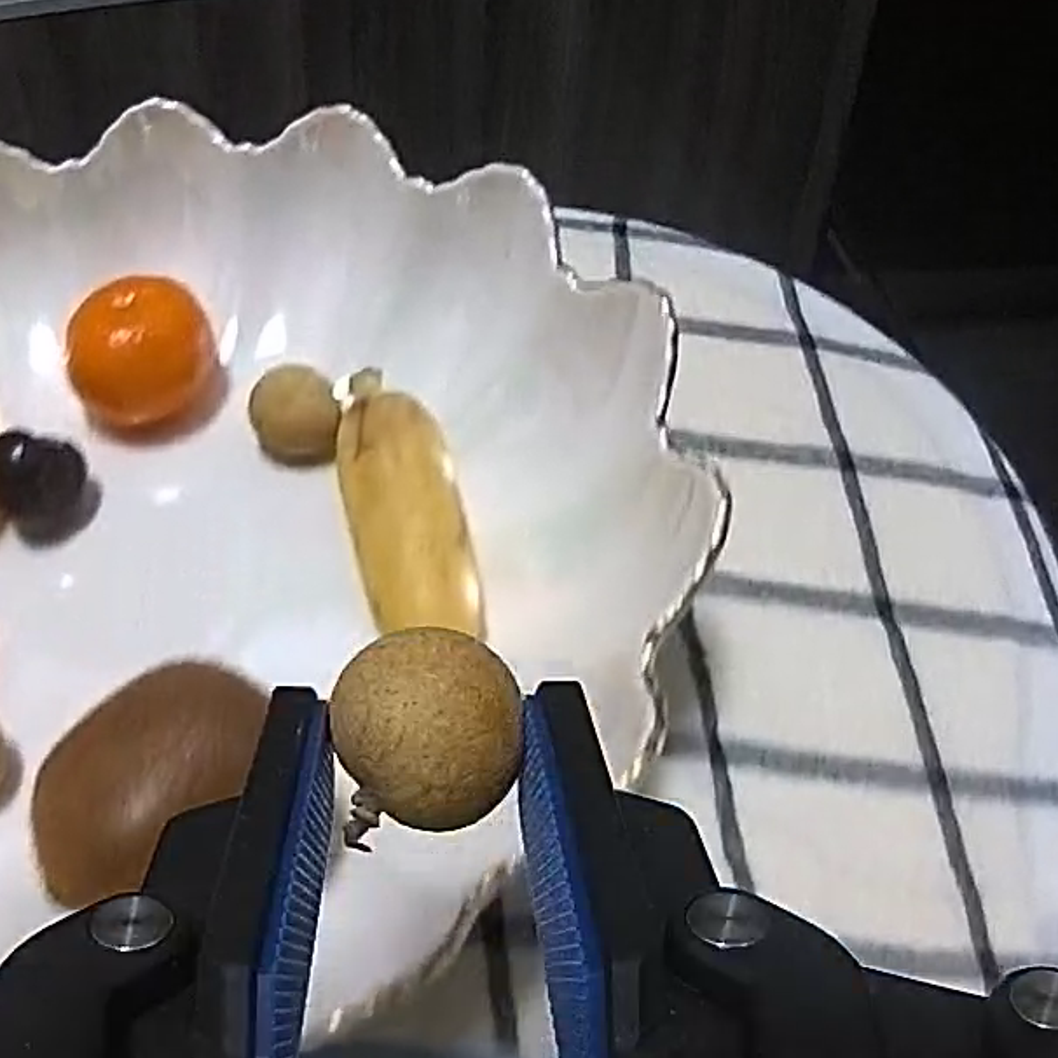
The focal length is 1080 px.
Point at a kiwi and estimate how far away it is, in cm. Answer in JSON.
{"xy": [137, 772], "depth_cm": 19.6}
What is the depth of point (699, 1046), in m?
0.07
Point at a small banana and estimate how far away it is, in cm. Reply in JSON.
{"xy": [407, 536], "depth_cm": 26.5}
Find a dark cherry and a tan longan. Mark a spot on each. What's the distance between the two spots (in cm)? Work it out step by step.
Dark cherry: at (44, 484), depth ≈ 28.4 cm
Tan longan: at (425, 737), depth ≈ 11.2 cm
Offset across the image ≈ 10.6 cm
Depth offset = 28.4 - 11.2 = 17.2 cm
Distance = √(offset across the image² + depth offset²) = √(10.6² + 17.2²) = 20.2 cm
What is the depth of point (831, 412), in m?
0.33
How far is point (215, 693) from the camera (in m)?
0.21
